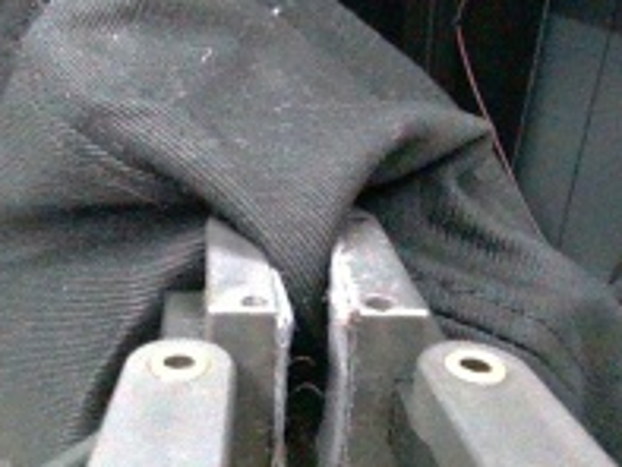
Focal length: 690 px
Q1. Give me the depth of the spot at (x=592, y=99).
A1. 135.5 cm

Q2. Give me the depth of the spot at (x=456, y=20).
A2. 143.5 cm

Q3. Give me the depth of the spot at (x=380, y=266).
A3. 8.8 cm

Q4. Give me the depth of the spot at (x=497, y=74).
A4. 146.6 cm

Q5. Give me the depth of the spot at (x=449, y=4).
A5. 140.0 cm

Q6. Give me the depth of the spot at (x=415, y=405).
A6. 7.4 cm

